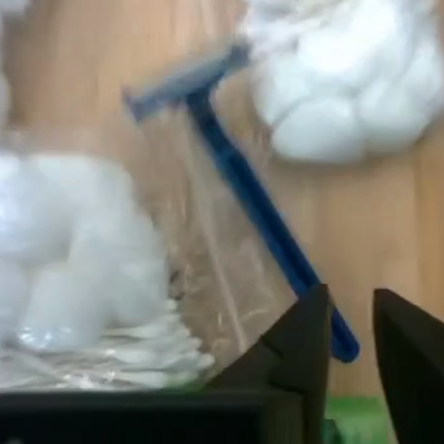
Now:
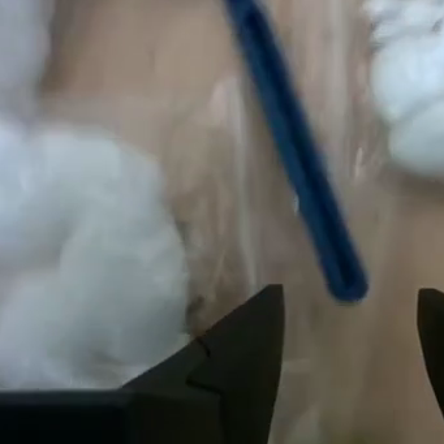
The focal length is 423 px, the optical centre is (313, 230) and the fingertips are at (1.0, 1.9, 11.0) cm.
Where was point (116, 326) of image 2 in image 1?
[122, 300]
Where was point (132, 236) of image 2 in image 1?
[120, 229]
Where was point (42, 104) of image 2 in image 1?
[17, 138]
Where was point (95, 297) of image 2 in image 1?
[102, 279]
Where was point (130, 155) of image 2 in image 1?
[106, 168]
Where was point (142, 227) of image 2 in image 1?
[126, 221]
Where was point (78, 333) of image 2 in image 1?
[94, 308]
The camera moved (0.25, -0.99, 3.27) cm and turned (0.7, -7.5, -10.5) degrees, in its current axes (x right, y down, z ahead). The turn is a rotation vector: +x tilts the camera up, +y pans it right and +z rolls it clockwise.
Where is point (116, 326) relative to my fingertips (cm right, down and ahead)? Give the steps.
Match in image 1: (122, 300)
Lens distortion: small
With the camera's turn undone = (122, 300) rotated by (-0.7, 7.5, 10.5) degrees = (175, 272)
Shift in x = 175 - 116 = 59 px
Pixels from centre = 175 - 313 = -138 px
Depth = (focal length * move right - pixels from centre * move ahead) / shift = (423 * 0.25 - (-138) * 3.27) / 59 = (105.75 - (-451.26)) / 59 = 557.01 / 59 = 9.4 cm
Right of the camera = (x - centre x) * depth / focal length = (116 - 313) * 9.4 / 423 = -4.4 cm
Down from the camera = (y - centre y) * depth / focal length = (326 - 230) * 9.4 / 423 = 2.1 cm
Offset = (right, down, depth) - fingertips = (-4.4, 2.1, 9.4) - (1.0, 1.9, 11.0) = (-5.4, 0.2, -1.6) cm
Between the fingers? no
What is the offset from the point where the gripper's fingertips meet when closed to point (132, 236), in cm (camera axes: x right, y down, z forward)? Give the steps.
Match in image 1: (120, 229)
Lens distortion: small
With the camera's turn undone = (120, 229) rotated by (-0.7, 7.5, 10.5) degrees = (186, 206)
Shift in x = 186 - 132 = 54 px
Pixels from centre = 186 - 313 = -127 px
Depth = (focal length * move right - pixels from centre * move ahead) / shift = (423 * 0.25 - (-127) * 3.27) / 54 = (105.75 - (-415.29)) / 54 = 521.04 / 54 = 9.6 cm
Right of the camera = (x - centre x) * depth / focal length = (132 - 313) * 9.6 / 423 = -4.1 cm
Down from the camera = (y - centre y) * depth / focal length = (236 - 230) * 9.6 / 423 = 0.1 cm
Offset = (right, down, depth) - fingertips = (-4.1, 0.1, 9.6) - (1.0, 1.9, 11.0) = (-5.1, -1.8, -1.4) cm
Between the fingers? no
